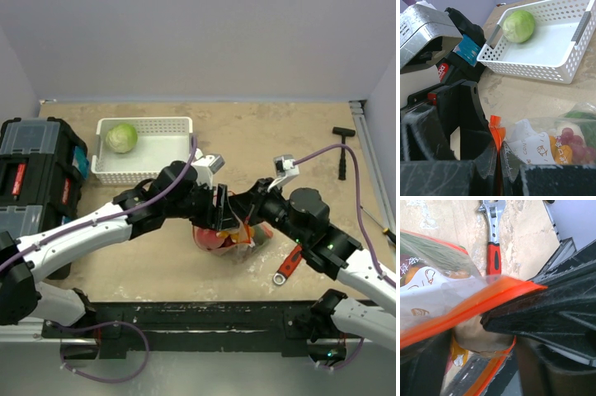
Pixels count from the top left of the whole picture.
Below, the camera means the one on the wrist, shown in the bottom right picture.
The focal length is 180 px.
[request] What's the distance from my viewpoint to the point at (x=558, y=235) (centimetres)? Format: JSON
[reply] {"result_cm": 60.6}
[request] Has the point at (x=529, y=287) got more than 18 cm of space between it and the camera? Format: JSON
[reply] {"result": false}
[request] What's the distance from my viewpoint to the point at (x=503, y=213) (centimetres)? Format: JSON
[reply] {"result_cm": 42.0}
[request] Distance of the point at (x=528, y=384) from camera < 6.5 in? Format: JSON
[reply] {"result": true}
